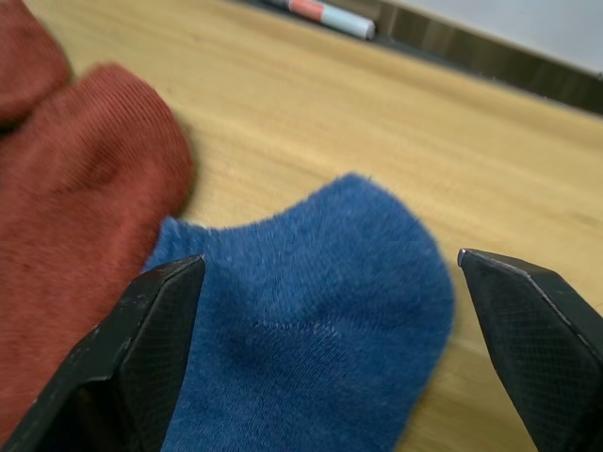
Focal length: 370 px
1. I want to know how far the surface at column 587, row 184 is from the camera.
Maybe 13.6 centimeters.
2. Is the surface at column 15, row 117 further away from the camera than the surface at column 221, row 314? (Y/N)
Y
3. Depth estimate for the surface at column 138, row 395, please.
About 6.3 centimeters from the camera.
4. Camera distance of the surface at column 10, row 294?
11.0 centimeters, roughly.
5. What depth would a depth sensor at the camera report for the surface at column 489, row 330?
Close to 8.9 centimeters.
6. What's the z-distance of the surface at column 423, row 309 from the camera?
Around 10.6 centimeters.
